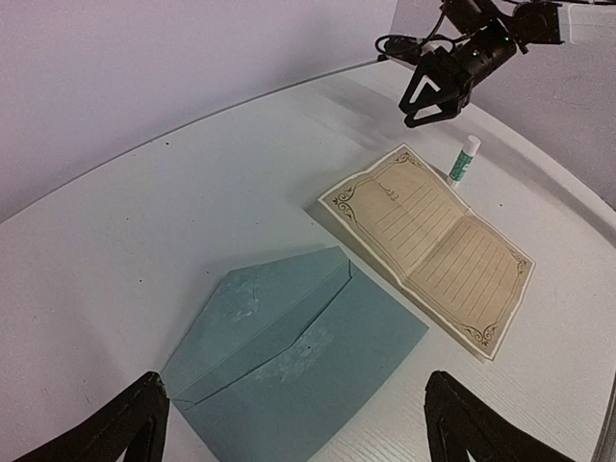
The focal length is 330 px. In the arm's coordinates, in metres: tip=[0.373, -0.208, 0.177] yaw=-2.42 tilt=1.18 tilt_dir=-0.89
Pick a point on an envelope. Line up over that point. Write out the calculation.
Envelope: at (295, 339)
Where the gripper would land: (276, 438)
Offset right in the image ≈ 0.015 m
Offset up in the image ≈ 0.090 m
Image right, in the arm's axes = (cos(yaw), sin(yaw)) = (cos(-2.42), sin(-2.42)) = (-0.751, -0.661)
Image up, in the arm's axes = (-sin(yaw), cos(yaw)) = (0.661, -0.751)
Move = offset right * image right + offset up * image up = 0.015 * (-0.751, -0.661) + 0.090 * (0.661, -0.751) = (0.048, -0.078) m
Goal = tip + move = (0.373, -0.208) + (0.048, -0.078) = (0.421, -0.286) m
Length of the move = sqrt(0.048^2 + (-0.078)^2) = 0.092 m
Lined up before the move (within 0.02 m)? 0.092 >= 0.02, so no
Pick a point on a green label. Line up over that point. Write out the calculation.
Green label: at (458, 168)
Where the gripper would land: (276, 438)
Offset right in the image ≈ 0.240 m
Offset up in the image ≈ 0.321 m
Image right, in the arm's axes = (cos(yaw), sin(yaw)) = (cos(-2.42), sin(-2.42)) = (-0.751, -0.661)
Image up, in the arm's axes = (-sin(yaw), cos(yaw)) = (0.661, -0.751)
Move = offset right * image right + offset up * image up = 0.240 * (-0.751, -0.661) + 0.321 * (0.661, -0.751) = (0.032, -0.400) m
Goal = tip + move = (0.373, -0.208) + (0.032, -0.400) = (0.405, -0.608) m
Length of the move = sqrt(0.032^2 + (-0.400)^2) = 0.401 m
Lined up before the move (within 0.02 m)? 0.401 >= 0.02, so no
